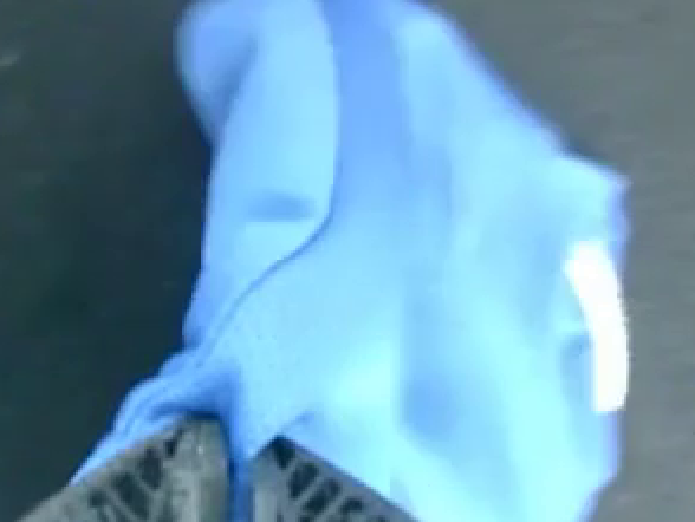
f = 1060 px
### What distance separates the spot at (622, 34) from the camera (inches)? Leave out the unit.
8.5

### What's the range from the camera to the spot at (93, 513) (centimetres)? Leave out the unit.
11.1

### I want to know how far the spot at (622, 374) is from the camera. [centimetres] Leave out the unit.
21.9

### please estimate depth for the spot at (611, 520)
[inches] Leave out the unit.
8.7

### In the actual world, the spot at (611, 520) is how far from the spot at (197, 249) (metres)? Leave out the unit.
0.102

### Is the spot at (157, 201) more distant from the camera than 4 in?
Yes.

